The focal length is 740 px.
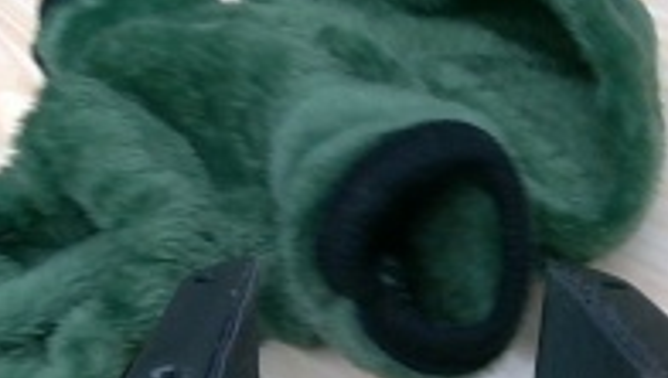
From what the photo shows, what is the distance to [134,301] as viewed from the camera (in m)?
0.154

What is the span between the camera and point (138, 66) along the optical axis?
0.615 feet

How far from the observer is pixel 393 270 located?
13.8cm

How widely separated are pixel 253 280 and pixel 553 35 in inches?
6.06

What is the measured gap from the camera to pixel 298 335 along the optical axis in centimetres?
17.8

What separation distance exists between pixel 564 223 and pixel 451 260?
4.0 cm

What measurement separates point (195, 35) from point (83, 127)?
3.4 centimetres

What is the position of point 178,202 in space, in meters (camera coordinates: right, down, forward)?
(-0.034, 0.003, 0.161)

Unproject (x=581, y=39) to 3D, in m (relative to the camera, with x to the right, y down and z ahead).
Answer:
(0.058, -0.035, 0.178)

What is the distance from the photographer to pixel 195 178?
6.64 inches

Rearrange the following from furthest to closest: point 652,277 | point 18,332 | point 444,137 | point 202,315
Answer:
point 652,277, point 18,332, point 444,137, point 202,315

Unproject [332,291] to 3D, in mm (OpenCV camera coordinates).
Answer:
(0, 19, 139)

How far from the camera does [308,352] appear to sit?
0.183 metres

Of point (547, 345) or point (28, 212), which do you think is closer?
point (547, 345)

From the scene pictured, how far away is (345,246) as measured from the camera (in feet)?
0.438

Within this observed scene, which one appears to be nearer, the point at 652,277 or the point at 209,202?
the point at 209,202

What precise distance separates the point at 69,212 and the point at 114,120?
24 mm

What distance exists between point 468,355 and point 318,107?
0.057 metres

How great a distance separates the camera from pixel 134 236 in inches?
6.18

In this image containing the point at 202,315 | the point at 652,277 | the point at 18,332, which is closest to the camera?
the point at 202,315

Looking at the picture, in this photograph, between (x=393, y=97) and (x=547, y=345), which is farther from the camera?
(x=393, y=97)

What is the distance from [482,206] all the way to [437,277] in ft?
0.053

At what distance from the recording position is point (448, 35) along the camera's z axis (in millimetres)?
238
